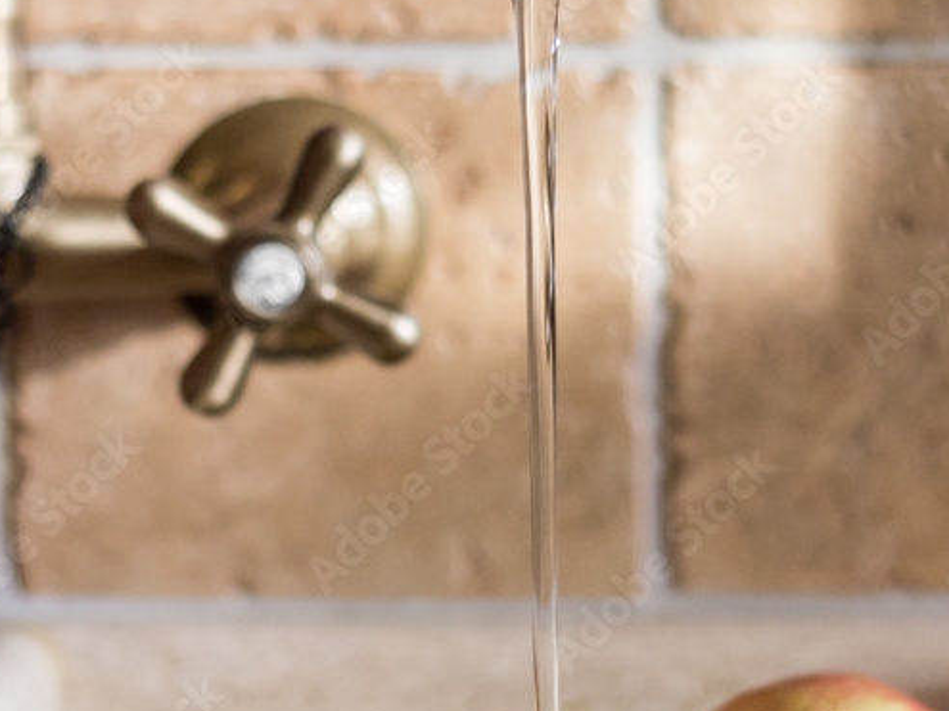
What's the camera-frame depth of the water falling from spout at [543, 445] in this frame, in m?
0.627 m or so.
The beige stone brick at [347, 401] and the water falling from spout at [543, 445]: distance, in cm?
It's about 15.4 cm.
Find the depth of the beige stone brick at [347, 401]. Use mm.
The depth is 773 mm.
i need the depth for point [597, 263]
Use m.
Looks like 0.767 m.
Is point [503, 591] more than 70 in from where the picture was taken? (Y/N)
N
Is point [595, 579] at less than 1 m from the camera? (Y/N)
Y
